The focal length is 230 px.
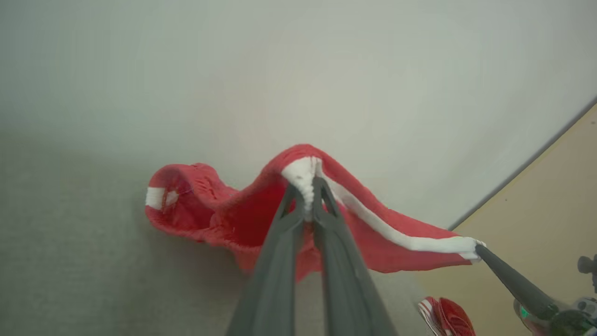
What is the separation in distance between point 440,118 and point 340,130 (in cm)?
33.7

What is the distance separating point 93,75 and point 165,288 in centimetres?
32.0

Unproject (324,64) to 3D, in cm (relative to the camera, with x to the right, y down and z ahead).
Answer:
(4.9, -21.3, 41.6)

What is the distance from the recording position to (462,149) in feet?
2.537

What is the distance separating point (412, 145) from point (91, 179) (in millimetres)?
702

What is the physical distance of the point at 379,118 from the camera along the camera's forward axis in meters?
0.547

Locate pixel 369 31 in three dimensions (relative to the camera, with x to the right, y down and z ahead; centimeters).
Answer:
(13.4, -27.6, 41.1)

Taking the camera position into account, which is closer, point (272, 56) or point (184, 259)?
point (184, 259)

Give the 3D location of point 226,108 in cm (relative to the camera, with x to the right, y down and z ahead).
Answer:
(-12.7, -12.3, 39.4)

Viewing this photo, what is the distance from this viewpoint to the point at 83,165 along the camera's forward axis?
0.658ft

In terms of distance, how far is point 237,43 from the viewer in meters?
0.343

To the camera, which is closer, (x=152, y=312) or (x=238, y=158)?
(x=152, y=312)

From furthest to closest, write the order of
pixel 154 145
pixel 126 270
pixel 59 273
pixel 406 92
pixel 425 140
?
1. pixel 425 140
2. pixel 406 92
3. pixel 154 145
4. pixel 126 270
5. pixel 59 273

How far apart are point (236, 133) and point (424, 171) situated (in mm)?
644

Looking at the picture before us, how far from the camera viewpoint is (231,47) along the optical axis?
0.342 metres

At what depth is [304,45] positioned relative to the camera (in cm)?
38.2

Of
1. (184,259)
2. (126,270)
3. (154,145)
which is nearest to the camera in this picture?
(126,270)

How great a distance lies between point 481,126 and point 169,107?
3.009ft

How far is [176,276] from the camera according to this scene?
0.175m

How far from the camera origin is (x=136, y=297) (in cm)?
14.4

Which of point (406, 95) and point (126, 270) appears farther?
point (406, 95)

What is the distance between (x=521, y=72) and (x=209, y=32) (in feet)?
2.859

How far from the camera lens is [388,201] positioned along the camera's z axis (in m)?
0.779
